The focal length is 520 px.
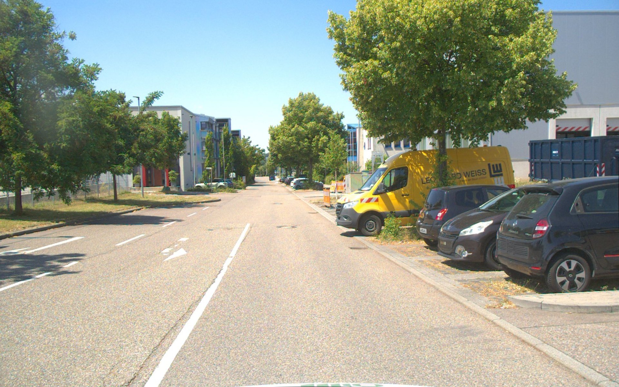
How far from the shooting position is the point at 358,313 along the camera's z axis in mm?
6669

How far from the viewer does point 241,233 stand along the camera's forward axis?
60.2 feet

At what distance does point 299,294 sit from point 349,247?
241 inches

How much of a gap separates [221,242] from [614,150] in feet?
66.2

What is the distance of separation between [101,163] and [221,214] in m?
8.69

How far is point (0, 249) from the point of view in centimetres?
1408

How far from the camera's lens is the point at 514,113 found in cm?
1276

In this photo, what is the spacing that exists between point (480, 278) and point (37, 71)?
757 inches

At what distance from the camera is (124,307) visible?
23.4ft

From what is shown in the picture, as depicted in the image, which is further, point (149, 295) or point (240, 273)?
point (240, 273)

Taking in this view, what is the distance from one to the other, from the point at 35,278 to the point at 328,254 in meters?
6.23

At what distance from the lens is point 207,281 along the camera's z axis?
9170mm

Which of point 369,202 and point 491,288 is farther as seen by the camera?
point 369,202

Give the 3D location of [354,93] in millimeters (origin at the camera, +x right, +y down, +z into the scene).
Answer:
(1054, -2424, 13686)

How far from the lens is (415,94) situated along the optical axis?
1410 cm

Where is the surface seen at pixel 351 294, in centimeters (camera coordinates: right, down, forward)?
(56, 150, 787)

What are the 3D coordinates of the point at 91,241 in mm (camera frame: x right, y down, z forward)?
(-6830, 1498, 15908)

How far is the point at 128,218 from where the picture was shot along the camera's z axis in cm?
2605

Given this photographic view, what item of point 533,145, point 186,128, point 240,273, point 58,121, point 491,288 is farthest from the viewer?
point 186,128

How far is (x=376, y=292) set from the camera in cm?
801

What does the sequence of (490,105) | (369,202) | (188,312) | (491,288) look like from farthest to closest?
(369,202), (490,105), (491,288), (188,312)

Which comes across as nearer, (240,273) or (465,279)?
(465,279)

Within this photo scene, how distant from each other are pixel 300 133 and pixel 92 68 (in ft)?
134
